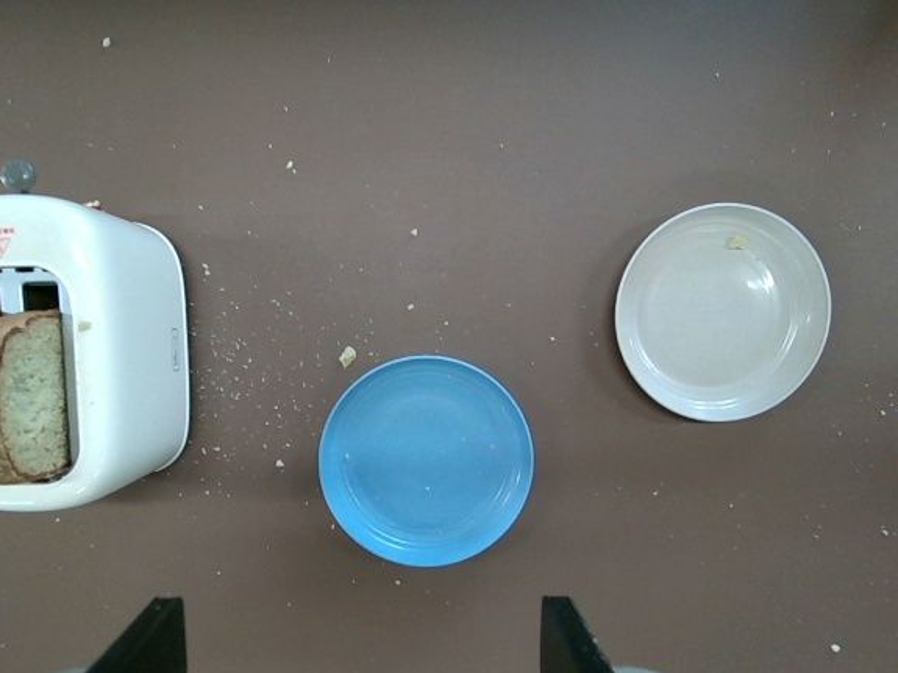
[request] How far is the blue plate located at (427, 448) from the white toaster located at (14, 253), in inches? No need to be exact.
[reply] 14in
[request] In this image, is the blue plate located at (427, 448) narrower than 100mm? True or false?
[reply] false
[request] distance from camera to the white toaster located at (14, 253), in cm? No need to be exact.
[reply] 41cm
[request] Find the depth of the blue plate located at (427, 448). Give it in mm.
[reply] 577mm
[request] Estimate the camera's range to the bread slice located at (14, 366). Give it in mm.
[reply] 365mm
